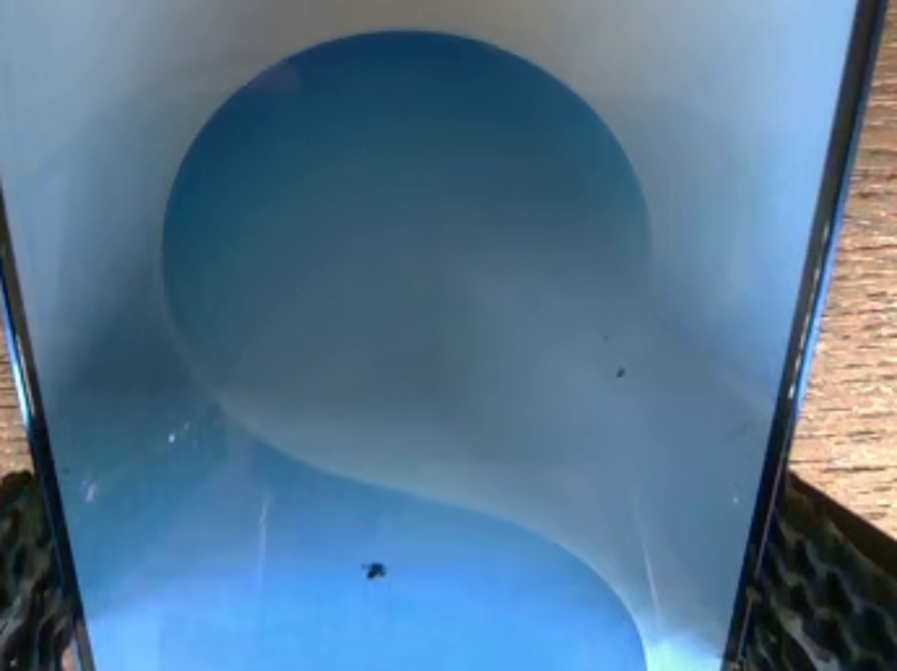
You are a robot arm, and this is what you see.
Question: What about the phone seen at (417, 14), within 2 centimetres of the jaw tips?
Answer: No.

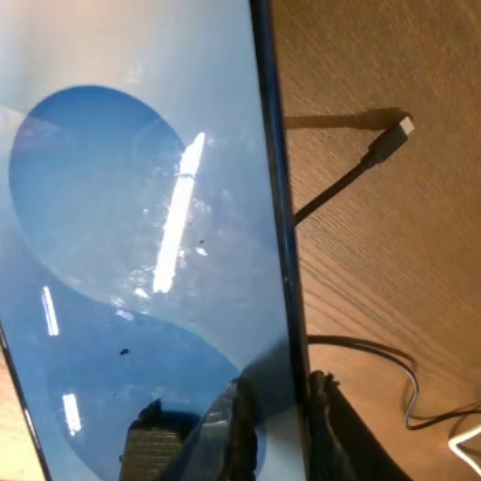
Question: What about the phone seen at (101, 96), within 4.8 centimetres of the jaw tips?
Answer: No.

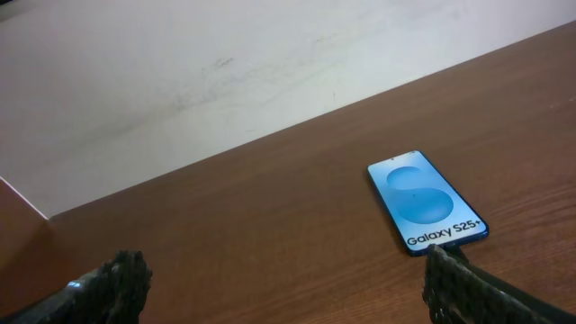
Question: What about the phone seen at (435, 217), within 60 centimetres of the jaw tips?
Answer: Yes.

